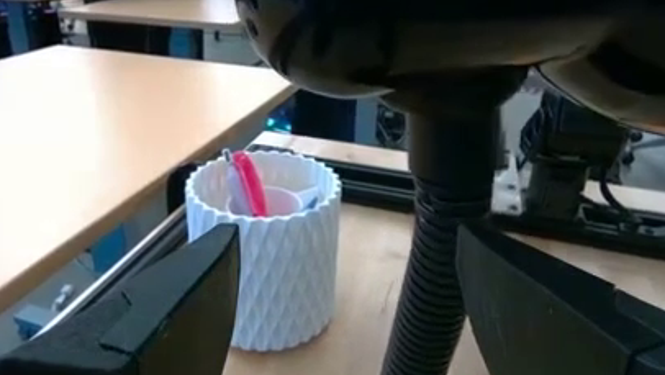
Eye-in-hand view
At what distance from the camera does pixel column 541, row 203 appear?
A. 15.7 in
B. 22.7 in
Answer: B
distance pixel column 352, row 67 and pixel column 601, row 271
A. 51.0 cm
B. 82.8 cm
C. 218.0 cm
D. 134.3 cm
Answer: A
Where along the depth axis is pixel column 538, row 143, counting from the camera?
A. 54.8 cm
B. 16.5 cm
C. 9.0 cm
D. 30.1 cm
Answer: A
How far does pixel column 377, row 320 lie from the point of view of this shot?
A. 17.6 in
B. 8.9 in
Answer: A
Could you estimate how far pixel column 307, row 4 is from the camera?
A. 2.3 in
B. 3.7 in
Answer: B
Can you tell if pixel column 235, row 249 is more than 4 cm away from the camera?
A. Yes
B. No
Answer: A
